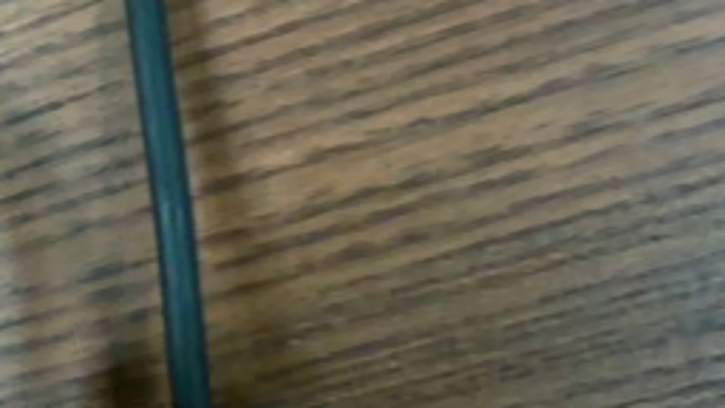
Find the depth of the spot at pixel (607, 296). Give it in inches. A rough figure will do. Depth: 4 in.
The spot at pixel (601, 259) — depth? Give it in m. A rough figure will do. Close to 0.10 m.
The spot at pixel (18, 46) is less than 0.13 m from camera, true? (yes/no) yes
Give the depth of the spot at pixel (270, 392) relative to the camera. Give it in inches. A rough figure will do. About 4 in.
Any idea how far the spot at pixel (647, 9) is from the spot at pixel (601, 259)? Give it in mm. Around 26 mm, point to point.
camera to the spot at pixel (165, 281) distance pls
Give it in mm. Around 97 mm.
